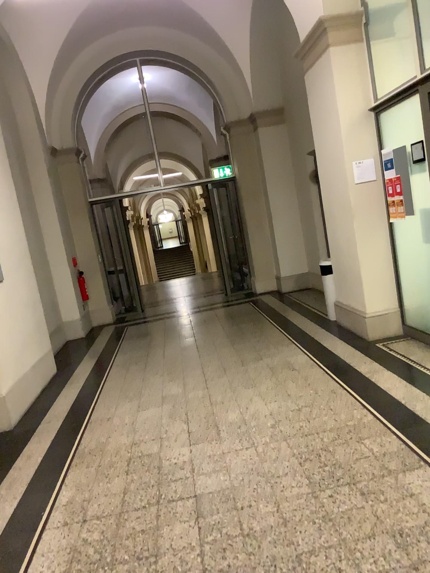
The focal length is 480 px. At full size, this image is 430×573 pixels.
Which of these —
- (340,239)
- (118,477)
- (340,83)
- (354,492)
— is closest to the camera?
(354,492)

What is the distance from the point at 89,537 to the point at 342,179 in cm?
369

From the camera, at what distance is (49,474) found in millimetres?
3070

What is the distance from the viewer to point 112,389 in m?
4.51

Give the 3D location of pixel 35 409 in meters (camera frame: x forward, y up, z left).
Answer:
(4.29, -1.17, 1.60)

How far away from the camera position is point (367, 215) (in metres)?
4.57

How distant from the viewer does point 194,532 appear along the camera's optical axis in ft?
7.32

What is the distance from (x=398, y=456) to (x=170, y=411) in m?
1.79

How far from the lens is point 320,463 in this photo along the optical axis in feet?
8.64

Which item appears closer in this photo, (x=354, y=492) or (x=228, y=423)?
(x=354, y=492)

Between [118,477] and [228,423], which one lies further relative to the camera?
[228,423]

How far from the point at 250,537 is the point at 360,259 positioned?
10.3ft

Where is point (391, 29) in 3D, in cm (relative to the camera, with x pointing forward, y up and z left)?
(428, 226, -160)

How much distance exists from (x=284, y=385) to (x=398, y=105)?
2.50 metres

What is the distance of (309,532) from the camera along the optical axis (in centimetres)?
210

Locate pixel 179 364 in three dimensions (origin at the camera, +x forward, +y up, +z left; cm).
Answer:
(495, -88, 36)

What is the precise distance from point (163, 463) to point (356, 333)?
2742 mm

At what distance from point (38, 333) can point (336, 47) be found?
13.3 ft

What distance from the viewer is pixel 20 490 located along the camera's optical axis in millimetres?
2918

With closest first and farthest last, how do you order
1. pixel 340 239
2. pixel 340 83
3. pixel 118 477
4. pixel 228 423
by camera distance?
pixel 118 477 → pixel 228 423 → pixel 340 83 → pixel 340 239

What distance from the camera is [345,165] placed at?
457cm

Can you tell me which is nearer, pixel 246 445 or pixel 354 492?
pixel 354 492

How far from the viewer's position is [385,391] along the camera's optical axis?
3414 mm
